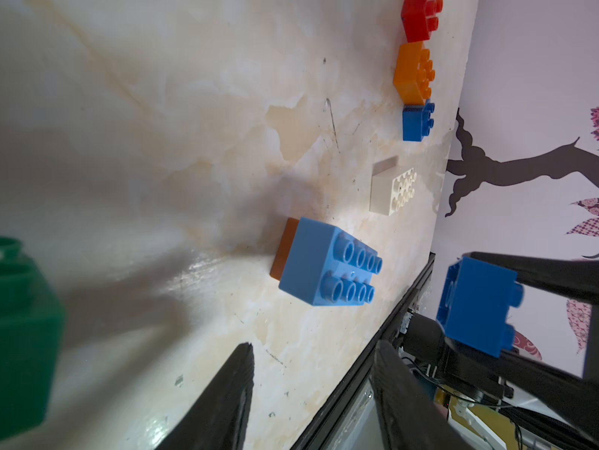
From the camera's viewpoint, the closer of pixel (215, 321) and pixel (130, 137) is pixel (130, 137).
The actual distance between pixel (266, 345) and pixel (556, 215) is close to 67 centimeters.
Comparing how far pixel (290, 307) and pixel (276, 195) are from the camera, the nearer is pixel (276, 195).
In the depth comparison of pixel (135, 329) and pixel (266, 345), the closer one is pixel (135, 329).
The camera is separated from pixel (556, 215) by 50 centimeters.
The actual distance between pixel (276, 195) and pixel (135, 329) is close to 7 centimeters.
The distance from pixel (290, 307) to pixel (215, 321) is 6 centimeters.
